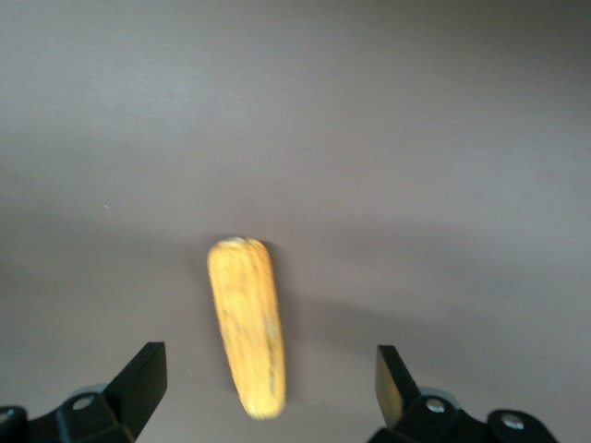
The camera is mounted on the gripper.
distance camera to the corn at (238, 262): 0.28 m
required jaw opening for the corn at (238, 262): 0.05 m
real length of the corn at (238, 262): 0.16 m
